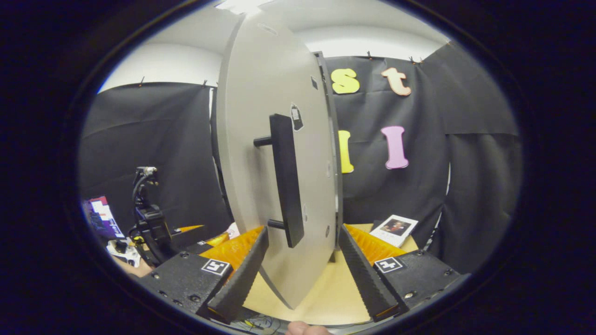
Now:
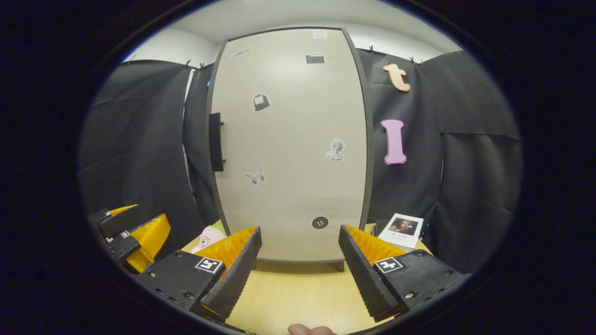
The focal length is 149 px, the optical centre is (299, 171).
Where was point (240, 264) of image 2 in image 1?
on the gripper
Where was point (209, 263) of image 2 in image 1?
on the gripper
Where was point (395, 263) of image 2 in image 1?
on the gripper
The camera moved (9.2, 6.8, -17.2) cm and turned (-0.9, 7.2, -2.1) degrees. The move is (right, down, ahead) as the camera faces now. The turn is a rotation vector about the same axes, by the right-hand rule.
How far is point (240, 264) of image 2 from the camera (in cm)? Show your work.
Same point in image 1: it moves with the camera, so can't triangulate
Depth ≈ 7.8 cm
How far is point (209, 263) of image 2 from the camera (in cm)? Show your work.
Same point in image 1: it moves with the camera, so can't triangulate
Depth ≈ 6.1 cm
